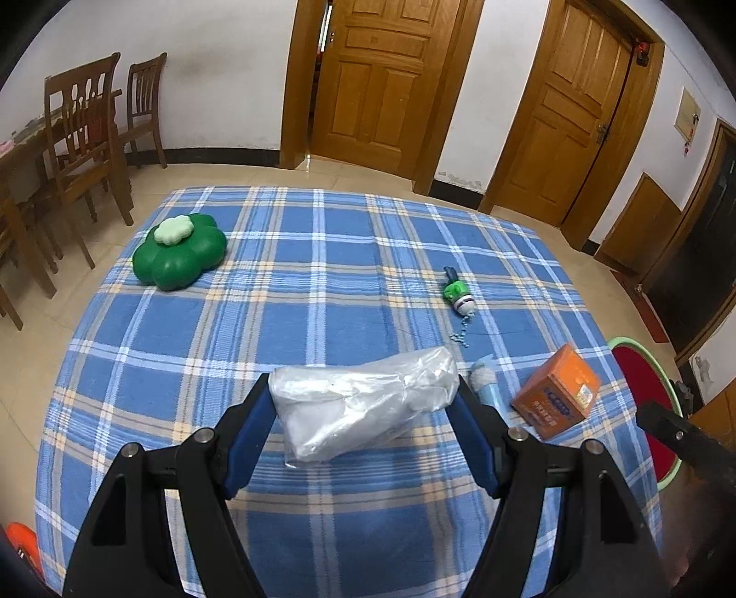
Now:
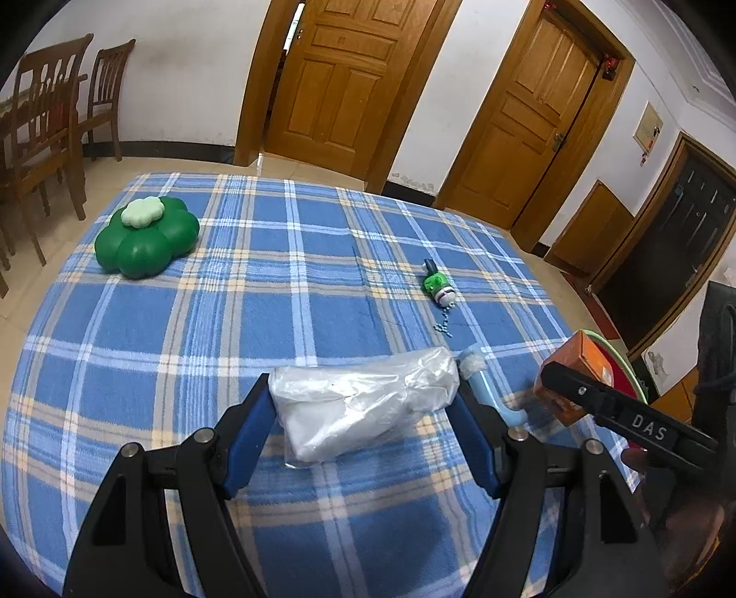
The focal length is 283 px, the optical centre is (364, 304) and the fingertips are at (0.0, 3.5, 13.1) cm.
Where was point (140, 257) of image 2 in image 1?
[171, 272]
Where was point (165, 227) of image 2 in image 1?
[194, 243]
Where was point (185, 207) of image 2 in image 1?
[214, 223]
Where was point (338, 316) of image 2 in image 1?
[351, 325]
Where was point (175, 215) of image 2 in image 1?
[204, 231]
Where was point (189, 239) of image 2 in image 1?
[217, 253]
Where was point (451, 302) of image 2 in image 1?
[471, 311]
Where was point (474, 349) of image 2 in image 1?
[487, 361]
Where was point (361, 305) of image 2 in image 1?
[376, 314]
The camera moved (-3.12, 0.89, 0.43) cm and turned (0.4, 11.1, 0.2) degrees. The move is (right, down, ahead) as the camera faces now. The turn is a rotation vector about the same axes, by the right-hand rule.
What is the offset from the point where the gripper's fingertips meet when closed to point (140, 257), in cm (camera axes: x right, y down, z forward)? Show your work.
Match in image 1: (171, 272)
Lens distortion: too large to triangulate
Estimated depth: about 15.4 cm
Right of the camera: about -16.0 cm
Down from the camera: about -3.4 cm
Offset = (right, down, depth) - fingertips = (-16.0, -3.4, 15.4) - (0.0, 3.5, 13.1) = (-16.0, -6.9, 2.3) cm
Would closing now pinch that exact spot? no
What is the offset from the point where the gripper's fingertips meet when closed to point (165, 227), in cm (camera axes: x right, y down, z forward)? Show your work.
Match in image 1: (194, 243)
Lens distortion: too large to triangulate
Estimated depth: about 17.4 cm
Right of the camera: about -15.4 cm
Down from the camera: about -6.0 cm
Offset = (right, down, depth) - fingertips = (-15.4, -6.0, 17.4) - (0.0, 3.5, 13.1) = (-15.4, -9.5, 4.3) cm
Would closing now pinch that exact spot? no
